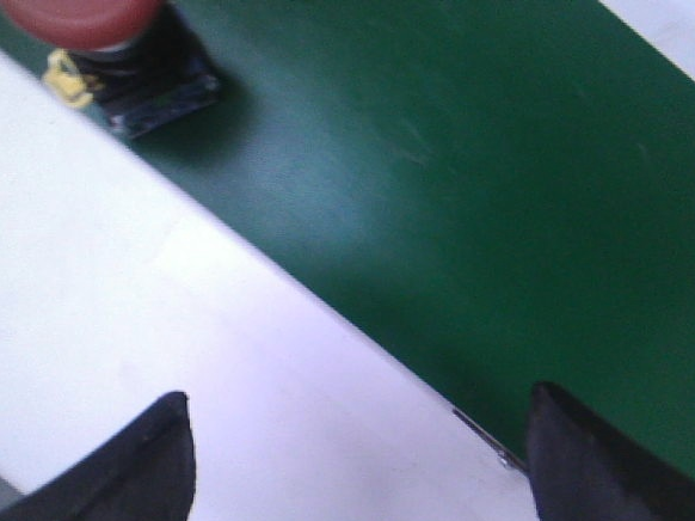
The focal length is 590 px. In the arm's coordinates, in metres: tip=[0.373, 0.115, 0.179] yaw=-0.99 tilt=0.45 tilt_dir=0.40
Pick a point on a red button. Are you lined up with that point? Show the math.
Red button: at (73, 24)
Going straight down, the gripper lands at: (340, 371)
Gap right in the image ≈ -0.051 m
Gap up in the image ≈ 0.073 m
Image right, in the arm's axes = (cos(yaw), sin(yaw)) = (cos(-0.99), sin(-0.99)) = (0.549, -0.836)
Image up, in the arm's axes = (-sin(yaw), cos(yaw)) = (0.836, 0.549)
Move = gap right · image right + gap up · image up = -0.051 · (0.549, -0.836) + 0.073 · (0.836, 0.549) = (0.033, 0.083) m
Goal = tip + move = (0.373, 0.115) + (0.033, 0.083) = (0.406, 0.198) m
Length of the move = √(0.033² + 0.083²) = 0.089 m
Lined up (within 0.02 m)? 0.089 ≥ 0.02, so no
